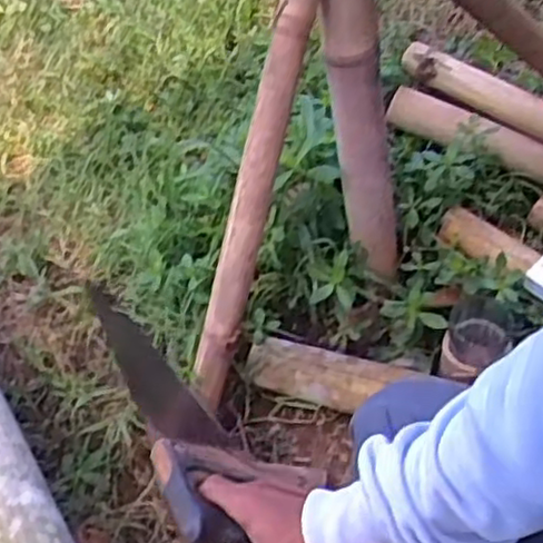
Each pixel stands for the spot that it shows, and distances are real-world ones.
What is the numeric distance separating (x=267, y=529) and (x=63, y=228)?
61.6cm

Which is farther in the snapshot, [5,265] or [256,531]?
[5,265]

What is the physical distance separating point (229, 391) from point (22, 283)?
1.014ft

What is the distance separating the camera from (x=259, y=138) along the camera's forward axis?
774 millimetres

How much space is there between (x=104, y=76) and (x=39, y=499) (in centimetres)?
71.5

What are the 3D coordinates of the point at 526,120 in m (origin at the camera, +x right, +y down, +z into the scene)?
(0.323, -0.191, 1.004)

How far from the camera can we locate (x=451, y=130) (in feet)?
3.478

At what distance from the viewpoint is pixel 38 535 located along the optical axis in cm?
69.4

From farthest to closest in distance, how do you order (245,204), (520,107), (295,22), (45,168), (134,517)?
(45,168)
(520,107)
(134,517)
(245,204)
(295,22)

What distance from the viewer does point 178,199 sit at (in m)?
0.989

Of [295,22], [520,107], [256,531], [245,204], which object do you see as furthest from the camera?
[520,107]

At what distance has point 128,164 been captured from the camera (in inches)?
44.31

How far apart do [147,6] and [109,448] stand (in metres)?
0.802

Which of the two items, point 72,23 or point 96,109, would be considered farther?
point 72,23

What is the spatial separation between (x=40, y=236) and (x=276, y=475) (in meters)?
0.452

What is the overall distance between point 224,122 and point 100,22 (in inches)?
14.45

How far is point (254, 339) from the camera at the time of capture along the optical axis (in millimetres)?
948

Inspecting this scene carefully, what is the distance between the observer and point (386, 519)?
1.758 ft

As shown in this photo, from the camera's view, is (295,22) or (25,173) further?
(25,173)

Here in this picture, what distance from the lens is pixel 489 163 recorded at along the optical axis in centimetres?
100.4

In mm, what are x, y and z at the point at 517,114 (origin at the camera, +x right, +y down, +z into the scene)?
(314, -201, 1012)

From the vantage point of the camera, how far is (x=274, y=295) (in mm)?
1006

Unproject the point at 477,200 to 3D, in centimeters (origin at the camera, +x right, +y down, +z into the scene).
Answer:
(26.1, -8.9, 101.1)
